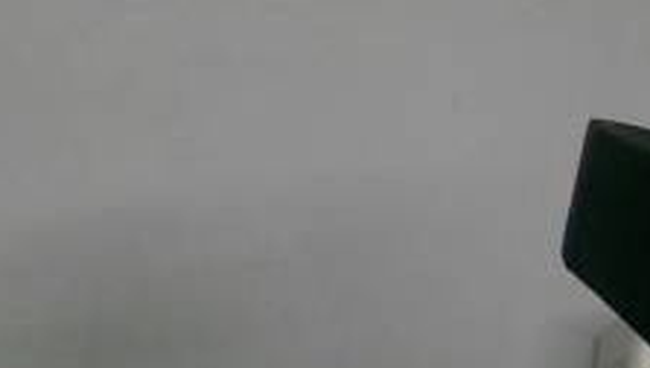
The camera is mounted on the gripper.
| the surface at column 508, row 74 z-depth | 24.8 cm. |
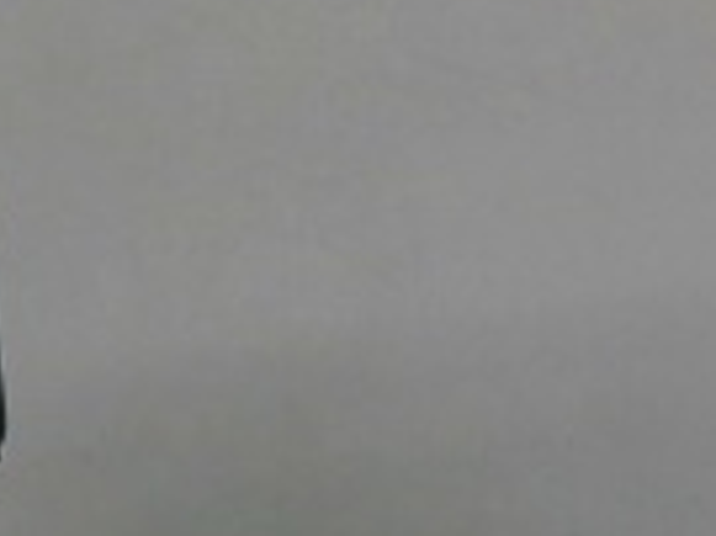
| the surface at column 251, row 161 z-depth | 20.7 cm. |
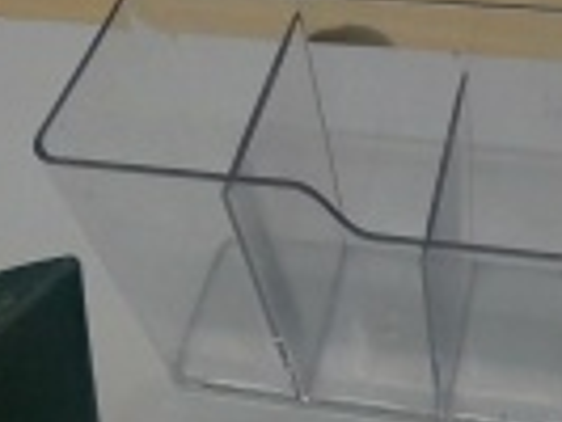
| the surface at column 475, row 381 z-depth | 23.6 cm. |
